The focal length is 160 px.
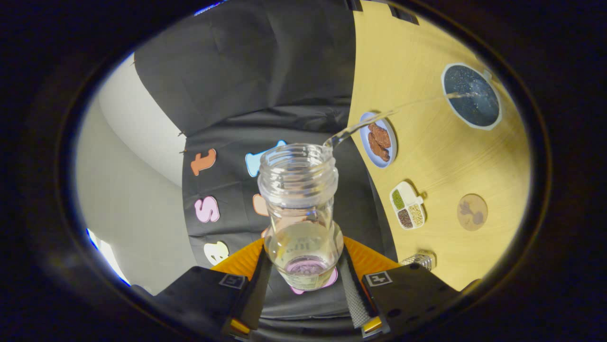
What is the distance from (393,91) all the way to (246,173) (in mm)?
843

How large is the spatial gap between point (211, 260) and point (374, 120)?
4.070 feet

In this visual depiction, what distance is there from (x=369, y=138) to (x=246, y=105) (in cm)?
74.8

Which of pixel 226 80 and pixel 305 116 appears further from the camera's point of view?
pixel 305 116

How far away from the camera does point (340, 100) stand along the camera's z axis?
0.838 m

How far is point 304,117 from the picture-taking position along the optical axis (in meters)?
0.868

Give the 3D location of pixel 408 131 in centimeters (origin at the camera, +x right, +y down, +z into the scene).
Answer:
(24.8, -13.0, 31.5)

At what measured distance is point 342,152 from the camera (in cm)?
81.7

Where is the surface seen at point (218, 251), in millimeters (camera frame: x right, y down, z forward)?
(-570, 540, 753)

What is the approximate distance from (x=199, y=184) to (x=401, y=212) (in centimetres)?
115.3

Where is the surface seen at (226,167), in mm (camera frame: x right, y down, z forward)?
(-519, -65, 887)

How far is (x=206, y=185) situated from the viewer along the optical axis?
2.874ft

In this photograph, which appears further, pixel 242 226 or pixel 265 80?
pixel 242 226

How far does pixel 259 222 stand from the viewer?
77.3 centimetres

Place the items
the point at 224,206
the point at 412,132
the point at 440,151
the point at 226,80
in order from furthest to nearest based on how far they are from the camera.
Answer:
the point at 224,206, the point at 226,80, the point at 412,132, the point at 440,151

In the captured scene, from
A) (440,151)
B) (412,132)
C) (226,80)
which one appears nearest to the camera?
(440,151)

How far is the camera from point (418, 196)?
33.2 cm

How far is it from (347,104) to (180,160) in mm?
1573

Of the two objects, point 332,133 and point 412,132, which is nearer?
point 412,132

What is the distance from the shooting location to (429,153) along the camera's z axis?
26.6 cm

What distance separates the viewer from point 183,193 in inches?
35.03

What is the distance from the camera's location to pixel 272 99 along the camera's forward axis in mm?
793

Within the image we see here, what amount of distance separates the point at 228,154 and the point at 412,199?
3.313ft
